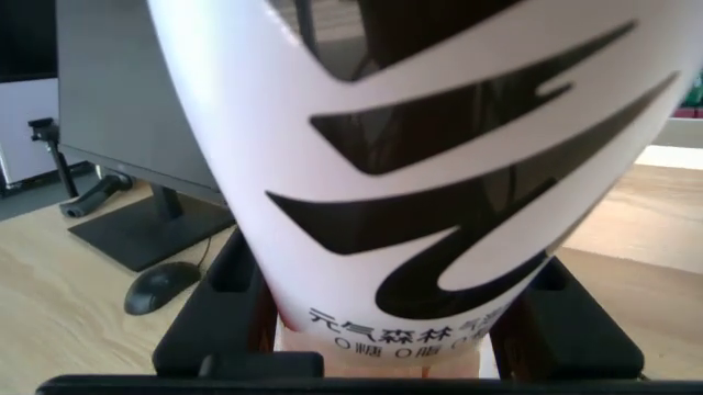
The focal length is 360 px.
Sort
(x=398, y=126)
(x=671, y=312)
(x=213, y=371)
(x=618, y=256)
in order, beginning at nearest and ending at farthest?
(x=398, y=126), (x=213, y=371), (x=671, y=312), (x=618, y=256)

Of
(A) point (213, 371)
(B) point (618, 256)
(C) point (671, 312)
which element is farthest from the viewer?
(B) point (618, 256)

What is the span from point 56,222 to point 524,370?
0.809 metres

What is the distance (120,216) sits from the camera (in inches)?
24.83

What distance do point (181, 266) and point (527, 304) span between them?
0.459 m

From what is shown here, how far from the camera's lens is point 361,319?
0.221 feet

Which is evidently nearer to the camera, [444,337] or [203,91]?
[203,91]

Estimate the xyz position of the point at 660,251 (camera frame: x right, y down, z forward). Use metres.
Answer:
(0.373, 0.064, 0.427)

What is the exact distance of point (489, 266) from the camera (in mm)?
58

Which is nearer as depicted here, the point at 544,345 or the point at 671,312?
the point at 544,345

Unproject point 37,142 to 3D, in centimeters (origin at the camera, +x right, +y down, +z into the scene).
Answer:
(-78.4, -14.3, 89.8)

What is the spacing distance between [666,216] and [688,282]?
76mm

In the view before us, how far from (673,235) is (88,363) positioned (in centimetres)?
64.9

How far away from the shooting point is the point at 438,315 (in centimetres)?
6.6

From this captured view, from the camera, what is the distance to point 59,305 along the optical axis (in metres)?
0.435

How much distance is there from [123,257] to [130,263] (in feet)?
0.084

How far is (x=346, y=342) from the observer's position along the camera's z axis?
0.075m

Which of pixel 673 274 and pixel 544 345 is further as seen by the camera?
pixel 673 274

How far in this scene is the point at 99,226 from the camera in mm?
604

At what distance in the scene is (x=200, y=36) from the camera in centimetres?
4.0

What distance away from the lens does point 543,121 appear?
0.136 ft

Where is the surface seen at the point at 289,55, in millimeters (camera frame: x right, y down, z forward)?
(-6, -15, 38)

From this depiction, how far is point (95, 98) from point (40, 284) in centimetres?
30.1
